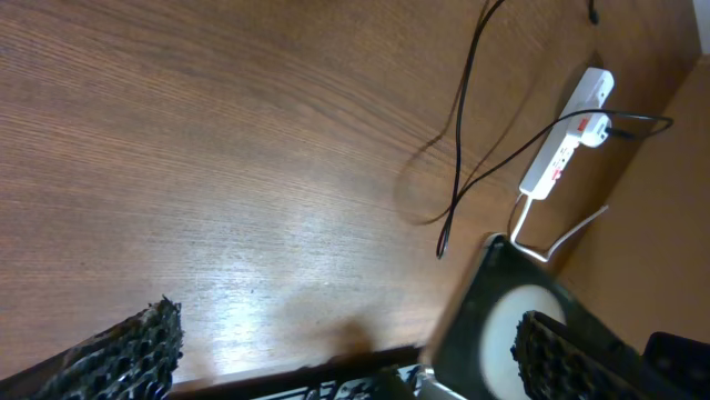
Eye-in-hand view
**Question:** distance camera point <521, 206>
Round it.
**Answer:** 61 cm

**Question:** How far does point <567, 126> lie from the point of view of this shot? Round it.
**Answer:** 53 cm

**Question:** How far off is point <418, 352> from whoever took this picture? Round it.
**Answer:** 65 cm

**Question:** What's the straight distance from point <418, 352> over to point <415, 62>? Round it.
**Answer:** 51 cm

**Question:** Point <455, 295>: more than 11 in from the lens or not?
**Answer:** Yep

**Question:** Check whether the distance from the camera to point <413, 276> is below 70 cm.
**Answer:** Yep

